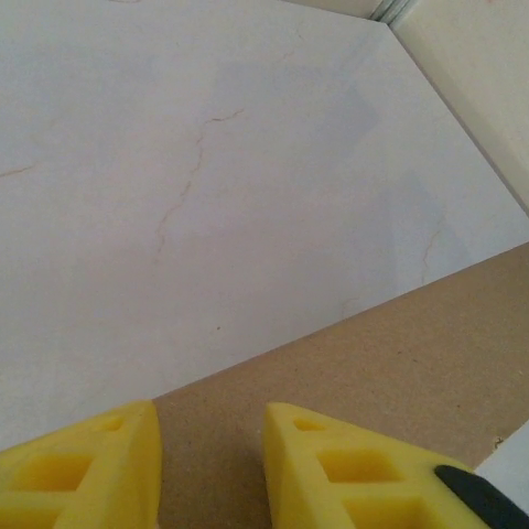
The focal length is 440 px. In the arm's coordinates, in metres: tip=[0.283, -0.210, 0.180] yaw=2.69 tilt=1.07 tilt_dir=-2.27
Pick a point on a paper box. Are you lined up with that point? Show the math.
Paper box: at (387, 364)
Spot straight below the gripper: (199, 429)
Offset right in the image ≈ 0.060 m
Offset up in the image ≈ 0.023 m
Image right, in the arm's axes = (cos(yaw), sin(yaw)) = (cos(2.69), sin(2.69)) = (-0.900, 0.436)
Image up, in the arm's axes = (-sin(yaw), cos(yaw)) = (-0.436, -0.900)
Move = offset right * image right + offset up * image up = 0.060 * (-0.900, 0.436) + 0.023 * (-0.436, -0.900) = (-0.064, 0.005) m
New position = tip + move = (0.283, -0.210) + (-0.064, 0.005) = (0.219, -0.205) m
Length of the move = sqrt((-0.064)^2 + 0.005^2) = 0.064 m
Lined up (within 0.02 m)? 0.064 >= 0.02, so no
